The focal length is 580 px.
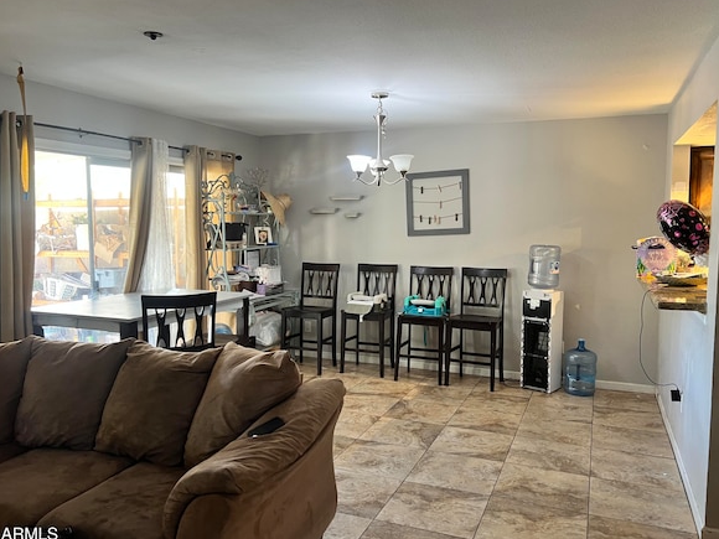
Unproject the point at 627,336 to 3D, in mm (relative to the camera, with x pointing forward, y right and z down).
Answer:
(4951, 2259, 563)

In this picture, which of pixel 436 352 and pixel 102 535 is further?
pixel 436 352

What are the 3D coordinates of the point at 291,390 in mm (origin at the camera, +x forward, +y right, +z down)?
(2391, -276, 496)

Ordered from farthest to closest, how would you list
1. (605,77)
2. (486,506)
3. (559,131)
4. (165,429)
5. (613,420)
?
(559,131) > (613,420) > (605,77) > (486,506) > (165,429)

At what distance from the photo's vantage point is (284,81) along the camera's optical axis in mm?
3618

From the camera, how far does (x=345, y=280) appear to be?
597cm

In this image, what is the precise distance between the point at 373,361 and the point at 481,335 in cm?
112

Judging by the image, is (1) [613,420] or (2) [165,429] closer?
(2) [165,429]

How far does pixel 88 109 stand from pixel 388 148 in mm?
2667

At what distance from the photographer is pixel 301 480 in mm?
2240

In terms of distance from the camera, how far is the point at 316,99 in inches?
165

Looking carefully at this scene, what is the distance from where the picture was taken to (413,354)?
5.75 meters

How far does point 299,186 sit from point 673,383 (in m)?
3.83

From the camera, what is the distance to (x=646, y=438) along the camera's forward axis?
3893mm

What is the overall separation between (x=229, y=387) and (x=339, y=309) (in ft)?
12.3

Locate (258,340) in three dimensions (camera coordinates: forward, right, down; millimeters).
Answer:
(5561, -961, 672)

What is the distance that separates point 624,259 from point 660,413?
49.9 inches

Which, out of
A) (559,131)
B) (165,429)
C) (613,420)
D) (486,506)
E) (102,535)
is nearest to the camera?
(102,535)

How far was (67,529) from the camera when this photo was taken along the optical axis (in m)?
1.87

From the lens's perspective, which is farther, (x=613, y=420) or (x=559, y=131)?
(x=559, y=131)

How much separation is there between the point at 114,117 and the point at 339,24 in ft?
8.02

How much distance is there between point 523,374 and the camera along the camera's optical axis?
503 cm

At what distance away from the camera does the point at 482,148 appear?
5292 mm
